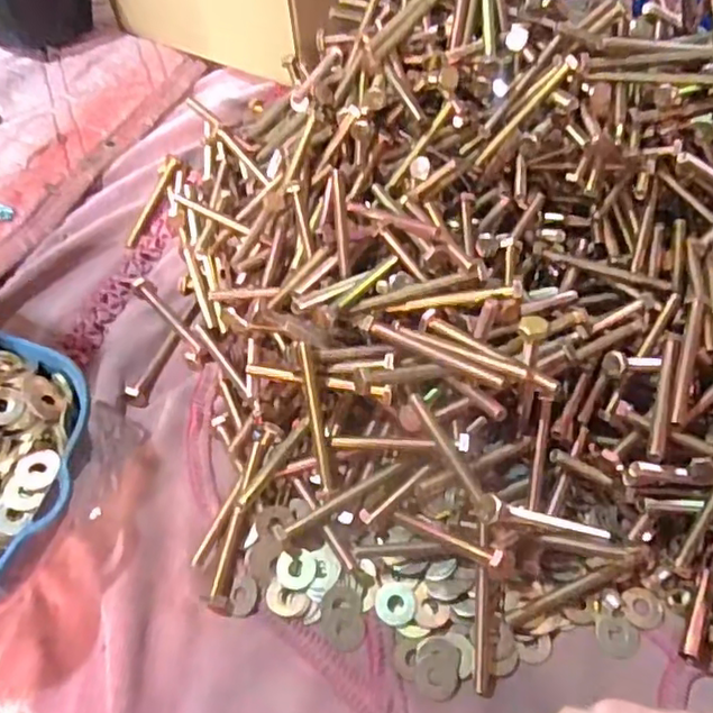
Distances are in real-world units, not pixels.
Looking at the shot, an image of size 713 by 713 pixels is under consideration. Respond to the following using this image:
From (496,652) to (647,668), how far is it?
0.294 feet

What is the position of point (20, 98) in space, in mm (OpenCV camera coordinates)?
(-363, -279, 740)

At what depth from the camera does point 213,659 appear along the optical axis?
41.2 centimetres

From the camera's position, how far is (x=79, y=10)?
77.4 centimetres

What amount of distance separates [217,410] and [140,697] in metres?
0.195

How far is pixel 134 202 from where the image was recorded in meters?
0.632

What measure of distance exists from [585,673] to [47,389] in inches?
15.04

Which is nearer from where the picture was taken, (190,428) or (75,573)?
(75,573)

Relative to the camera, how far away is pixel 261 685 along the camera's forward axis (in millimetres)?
400

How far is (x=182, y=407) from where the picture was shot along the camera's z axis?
0.507m

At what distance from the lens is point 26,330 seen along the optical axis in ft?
1.803

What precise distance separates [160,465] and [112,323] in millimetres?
150

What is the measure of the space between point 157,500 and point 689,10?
539mm

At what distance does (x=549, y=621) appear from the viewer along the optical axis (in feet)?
1.376

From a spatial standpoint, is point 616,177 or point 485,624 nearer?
point 485,624

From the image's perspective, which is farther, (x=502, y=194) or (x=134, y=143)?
(x=134, y=143)

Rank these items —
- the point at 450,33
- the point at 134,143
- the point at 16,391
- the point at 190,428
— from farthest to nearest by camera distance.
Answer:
the point at 134,143, the point at 450,33, the point at 190,428, the point at 16,391

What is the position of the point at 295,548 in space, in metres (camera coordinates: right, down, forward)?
(-0.038, 0.121, 0.434)

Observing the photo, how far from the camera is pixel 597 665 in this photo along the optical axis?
41.5 cm

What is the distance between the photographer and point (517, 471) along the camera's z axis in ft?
1.532

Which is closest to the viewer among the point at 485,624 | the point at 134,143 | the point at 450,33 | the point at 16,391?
the point at 485,624

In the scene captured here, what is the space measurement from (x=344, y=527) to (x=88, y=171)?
449 millimetres

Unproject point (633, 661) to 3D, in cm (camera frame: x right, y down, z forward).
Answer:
(16.6, 18.3, 41.2)
